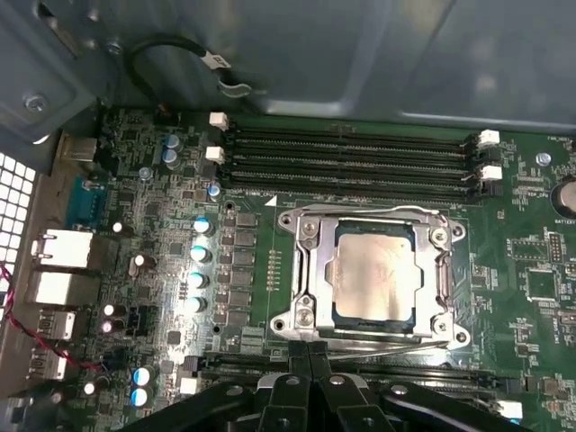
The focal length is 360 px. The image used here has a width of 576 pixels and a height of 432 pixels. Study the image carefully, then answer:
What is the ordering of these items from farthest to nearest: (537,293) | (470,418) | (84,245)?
(537,293), (84,245), (470,418)

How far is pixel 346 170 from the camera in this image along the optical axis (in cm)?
20.0

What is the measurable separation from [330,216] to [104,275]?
12.5 centimetres

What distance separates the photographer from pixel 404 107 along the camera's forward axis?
198 mm

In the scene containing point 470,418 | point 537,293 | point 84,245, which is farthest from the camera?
point 537,293

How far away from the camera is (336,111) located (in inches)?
8.17

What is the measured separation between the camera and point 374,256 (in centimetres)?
18.4

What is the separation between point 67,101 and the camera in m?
0.149

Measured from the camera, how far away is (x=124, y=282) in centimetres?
18.9

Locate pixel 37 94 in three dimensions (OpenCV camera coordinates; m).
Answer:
(-0.096, -0.049, 0.136)

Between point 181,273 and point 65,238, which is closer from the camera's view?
point 65,238

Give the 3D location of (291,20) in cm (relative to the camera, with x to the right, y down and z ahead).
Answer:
(0.2, -8.2, 14.5)

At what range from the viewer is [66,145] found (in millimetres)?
177

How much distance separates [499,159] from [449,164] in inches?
0.98

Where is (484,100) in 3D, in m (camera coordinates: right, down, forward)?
(0.104, -0.063, 0.186)

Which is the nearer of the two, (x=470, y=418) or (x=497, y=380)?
(x=470, y=418)

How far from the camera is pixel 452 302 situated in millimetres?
183

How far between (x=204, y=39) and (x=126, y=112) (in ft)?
0.263

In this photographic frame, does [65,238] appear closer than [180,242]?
Yes

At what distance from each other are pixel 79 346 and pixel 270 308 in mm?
97

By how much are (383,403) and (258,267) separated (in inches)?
3.93

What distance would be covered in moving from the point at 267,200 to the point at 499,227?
130 millimetres

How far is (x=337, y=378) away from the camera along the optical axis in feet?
0.373
